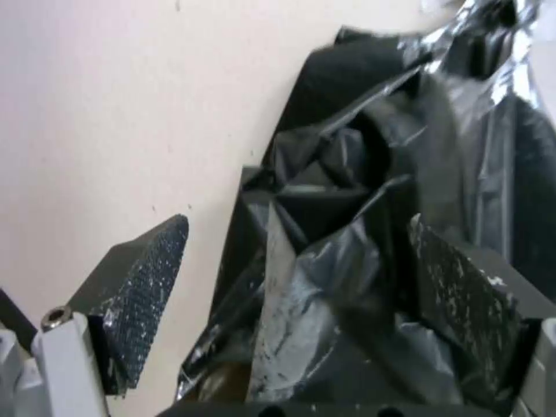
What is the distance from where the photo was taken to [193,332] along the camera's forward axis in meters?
0.44

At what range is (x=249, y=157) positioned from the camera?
357mm

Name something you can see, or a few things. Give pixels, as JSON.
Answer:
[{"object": "loose bag", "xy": [336, 260]}]
